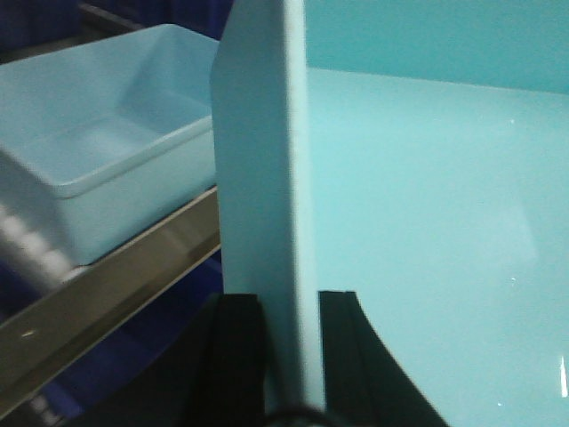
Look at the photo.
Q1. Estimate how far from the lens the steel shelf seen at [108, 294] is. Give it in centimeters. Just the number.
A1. 42.6

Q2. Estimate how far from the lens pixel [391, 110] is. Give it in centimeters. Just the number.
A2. 24.0

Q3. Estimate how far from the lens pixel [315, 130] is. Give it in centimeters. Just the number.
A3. 22.9

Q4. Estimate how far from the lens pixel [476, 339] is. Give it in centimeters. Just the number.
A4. 21.0

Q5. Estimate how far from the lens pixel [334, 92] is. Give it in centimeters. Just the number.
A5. 24.0

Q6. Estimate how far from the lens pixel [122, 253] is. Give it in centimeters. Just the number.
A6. 42.2

